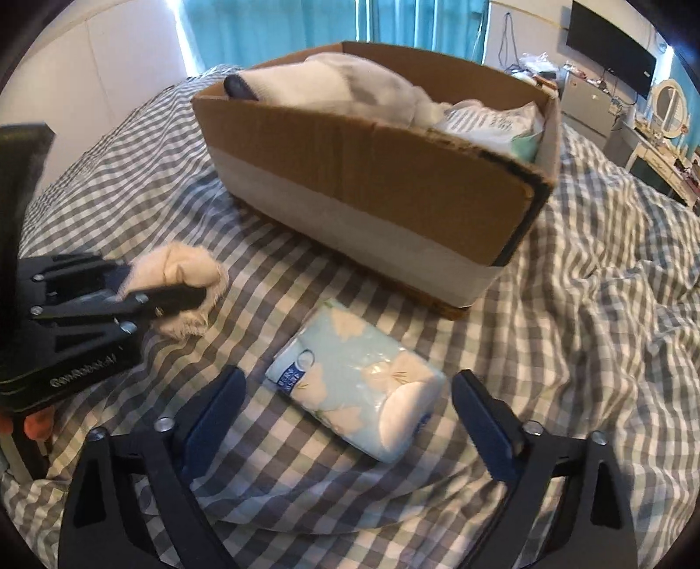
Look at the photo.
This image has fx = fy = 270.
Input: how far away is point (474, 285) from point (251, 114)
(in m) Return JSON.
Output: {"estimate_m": 0.140}
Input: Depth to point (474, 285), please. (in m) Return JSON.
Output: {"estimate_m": 0.123}
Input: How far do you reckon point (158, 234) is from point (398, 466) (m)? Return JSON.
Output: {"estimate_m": 0.265}
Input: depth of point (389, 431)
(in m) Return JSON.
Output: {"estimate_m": 0.108}
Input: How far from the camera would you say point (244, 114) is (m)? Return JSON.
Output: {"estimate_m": 0.109}
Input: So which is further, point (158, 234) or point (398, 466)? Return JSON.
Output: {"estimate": "point (158, 234)"}
